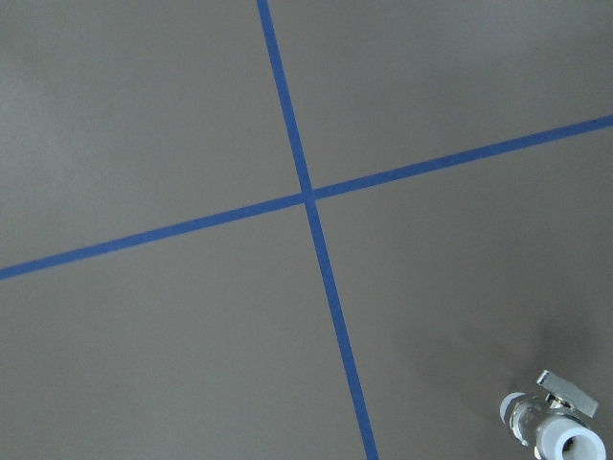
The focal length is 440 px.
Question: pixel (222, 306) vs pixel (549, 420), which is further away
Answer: pixel (222, 306)

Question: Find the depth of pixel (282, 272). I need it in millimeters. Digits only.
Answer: 396

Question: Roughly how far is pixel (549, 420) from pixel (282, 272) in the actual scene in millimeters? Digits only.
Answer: 230

